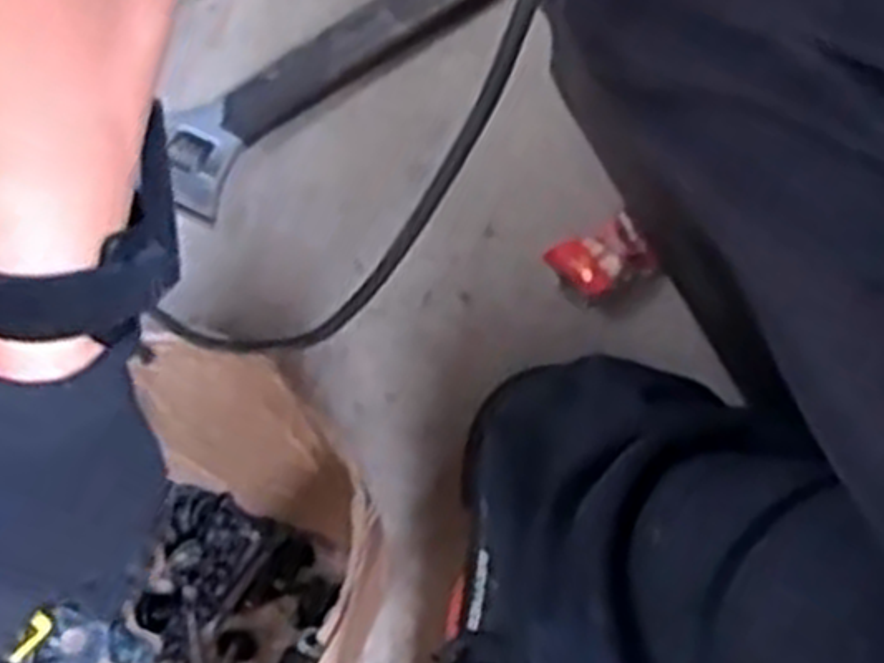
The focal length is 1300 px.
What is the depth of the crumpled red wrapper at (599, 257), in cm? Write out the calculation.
Opposite edges: (560, 283), (641, 237)
Actual size ≈ 4.2 cm
Size in the image = √((641 − 560)² + (283 − 237)²) = 93 px
Depth = focal length × actual size ÷ size in the image = 1300 × 4.2 ÷ 93 = 58.7 cm
